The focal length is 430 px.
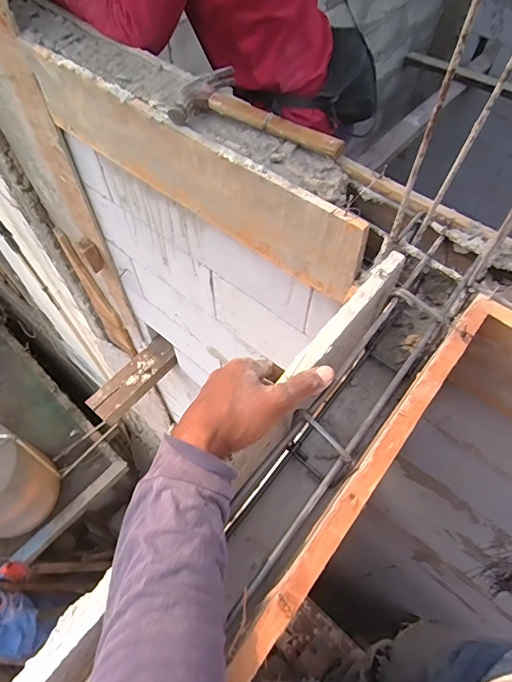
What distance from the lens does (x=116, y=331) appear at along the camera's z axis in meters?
1.955

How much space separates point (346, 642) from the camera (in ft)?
4.091

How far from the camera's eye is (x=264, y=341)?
1.039m

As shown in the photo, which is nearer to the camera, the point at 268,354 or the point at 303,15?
the point at 303,15

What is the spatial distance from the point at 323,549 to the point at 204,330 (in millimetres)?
950

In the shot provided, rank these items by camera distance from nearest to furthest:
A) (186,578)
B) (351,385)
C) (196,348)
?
1. (186,578)
2. (351,385)
3. (196,348)

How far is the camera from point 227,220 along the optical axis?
0.745 m

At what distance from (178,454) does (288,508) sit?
23.2 centimetres

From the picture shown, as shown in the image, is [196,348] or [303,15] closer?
[303,15]

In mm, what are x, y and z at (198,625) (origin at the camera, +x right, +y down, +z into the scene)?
(-37, 184, 274)

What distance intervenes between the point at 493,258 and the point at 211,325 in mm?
779

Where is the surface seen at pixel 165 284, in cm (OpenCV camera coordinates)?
(-25.9, -16.1, 121.6)

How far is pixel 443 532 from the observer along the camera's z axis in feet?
3.533

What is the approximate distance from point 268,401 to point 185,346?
3.736ft

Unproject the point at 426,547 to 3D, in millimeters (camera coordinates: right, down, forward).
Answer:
(498, 606, 1249)

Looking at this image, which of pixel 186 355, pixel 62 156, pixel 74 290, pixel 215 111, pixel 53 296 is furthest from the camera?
pixel 53 296

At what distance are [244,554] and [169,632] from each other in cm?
22.2

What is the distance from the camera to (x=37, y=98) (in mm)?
929

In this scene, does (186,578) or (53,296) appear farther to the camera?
(53,296)

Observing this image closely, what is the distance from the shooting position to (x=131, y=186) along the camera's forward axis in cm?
94.4

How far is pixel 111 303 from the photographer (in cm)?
171.0

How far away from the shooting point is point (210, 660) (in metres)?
0.267

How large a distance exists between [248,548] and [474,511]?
2.141ft
